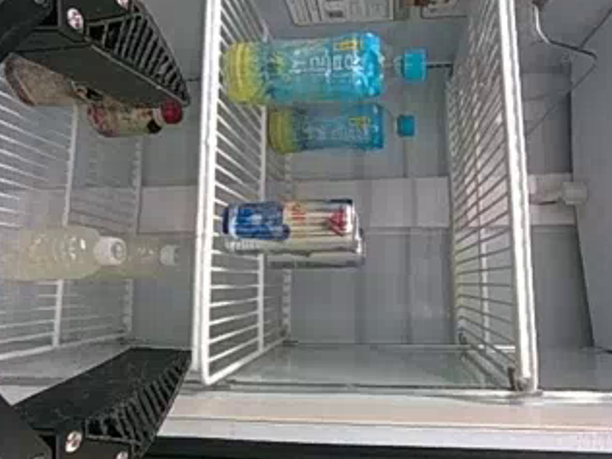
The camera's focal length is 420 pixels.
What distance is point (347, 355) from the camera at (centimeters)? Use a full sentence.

In camera coordinates, point (347, 355) has a depth of 57.7 cm.

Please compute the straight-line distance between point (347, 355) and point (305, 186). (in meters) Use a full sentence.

A straight line from point (347, 355) to point (305, 186) would be 0.297 m long.

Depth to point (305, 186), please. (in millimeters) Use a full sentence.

The distance from the camera to point (305, 186) is 732 mm.

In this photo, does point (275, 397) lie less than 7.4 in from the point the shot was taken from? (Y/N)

N.

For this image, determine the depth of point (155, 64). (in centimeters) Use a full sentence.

The distance between the lens and point (155, 64) is 15.6 cm.

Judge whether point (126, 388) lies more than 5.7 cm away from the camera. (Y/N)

Y.

